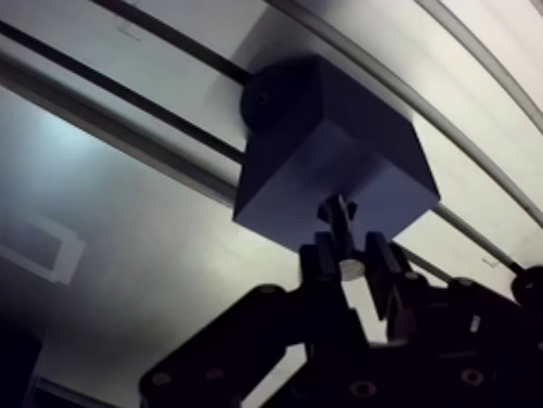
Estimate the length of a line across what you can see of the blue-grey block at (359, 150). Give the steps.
True size ≈ 9.7 cm
Opposite edges: (246, 156), (421, 147)
Size in pixels = √((421 − 246)² + (156 − 147)²) = 175 px
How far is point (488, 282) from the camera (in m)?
0.347
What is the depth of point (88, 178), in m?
0.272
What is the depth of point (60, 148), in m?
0.255
